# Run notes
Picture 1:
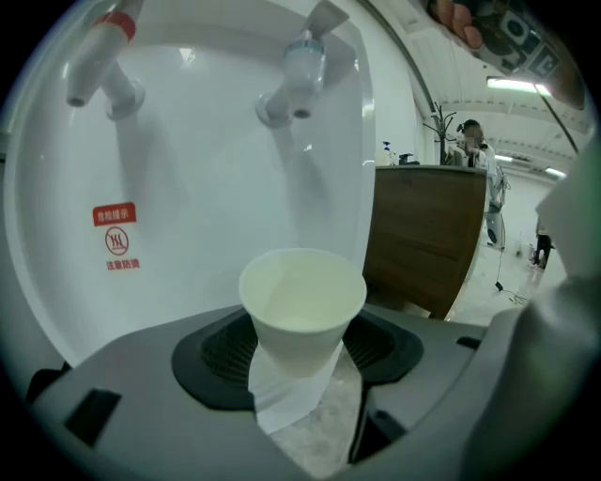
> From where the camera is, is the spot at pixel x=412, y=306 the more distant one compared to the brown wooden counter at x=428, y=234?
Yes.
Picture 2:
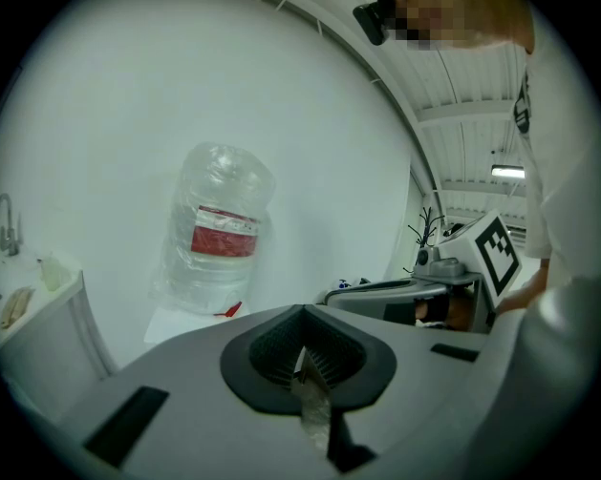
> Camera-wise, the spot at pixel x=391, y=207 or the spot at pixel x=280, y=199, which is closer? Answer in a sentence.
The spot at pixel x=280, y=199 is in front.
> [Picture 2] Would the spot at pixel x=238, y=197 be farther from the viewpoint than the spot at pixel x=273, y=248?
No.
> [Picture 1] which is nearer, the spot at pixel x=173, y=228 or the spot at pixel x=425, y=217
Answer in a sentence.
The closer one is the spot at pixel x=173, y=228.
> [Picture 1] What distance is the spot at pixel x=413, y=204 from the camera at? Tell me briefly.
Maybe 0.471 meters.
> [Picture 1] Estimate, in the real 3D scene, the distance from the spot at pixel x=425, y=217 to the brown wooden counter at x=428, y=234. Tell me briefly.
Straight line: 0.067 meters.
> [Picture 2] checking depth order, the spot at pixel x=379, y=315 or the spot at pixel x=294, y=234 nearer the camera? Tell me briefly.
the spot at pixel x=379, y=315
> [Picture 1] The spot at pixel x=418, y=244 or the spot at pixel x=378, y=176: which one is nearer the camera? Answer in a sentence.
The spot at pixel x=418, y=244 is in front.
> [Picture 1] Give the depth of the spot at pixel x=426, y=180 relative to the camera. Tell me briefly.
Depth: 0.405 meters.
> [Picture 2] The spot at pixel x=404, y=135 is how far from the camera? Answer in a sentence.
It's 1.221 meters away.
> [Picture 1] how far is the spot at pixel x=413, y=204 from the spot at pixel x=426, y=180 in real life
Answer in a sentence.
That's roughly 0.108 meters.
